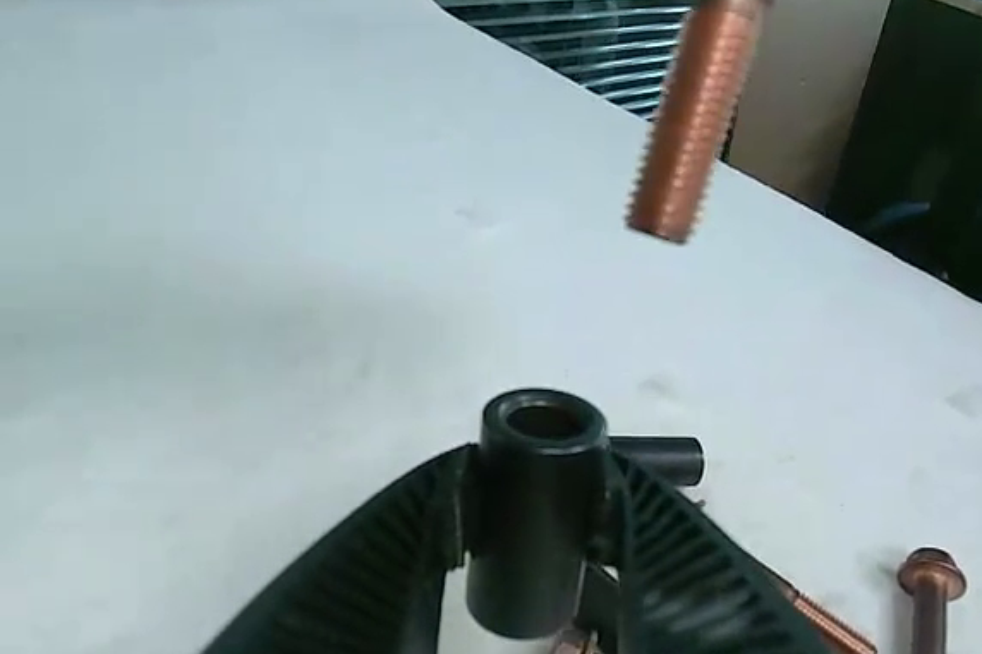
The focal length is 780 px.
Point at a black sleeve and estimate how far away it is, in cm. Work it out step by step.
Location: (539, 515)
Edge pixels: (520, 639), (557, 391)
Size in the image = sqrt((557 - 520)**2 + (639 - 391)**2) = 251 px
Physical size ~ 3.9 cm
Depth = focal length * physical size / size in the image = 780 * 3.9 / 251 = 12.1 cm
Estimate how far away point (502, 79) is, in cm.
56.6
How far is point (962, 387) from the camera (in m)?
0.36
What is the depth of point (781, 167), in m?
1.34
